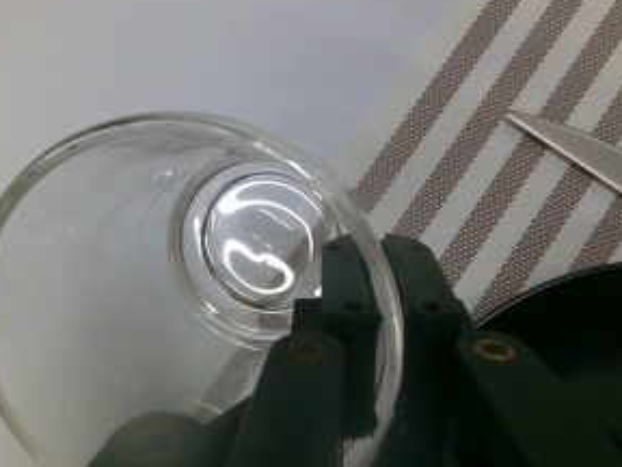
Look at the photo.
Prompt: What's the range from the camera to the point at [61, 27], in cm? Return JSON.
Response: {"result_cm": 22.2}

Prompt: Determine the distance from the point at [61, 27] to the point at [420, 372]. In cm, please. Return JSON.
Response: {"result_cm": 22.8}

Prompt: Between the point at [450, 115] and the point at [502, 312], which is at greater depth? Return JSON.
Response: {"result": "point at [450, 115]"}

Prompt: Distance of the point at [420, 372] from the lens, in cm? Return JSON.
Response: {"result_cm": 8.1}

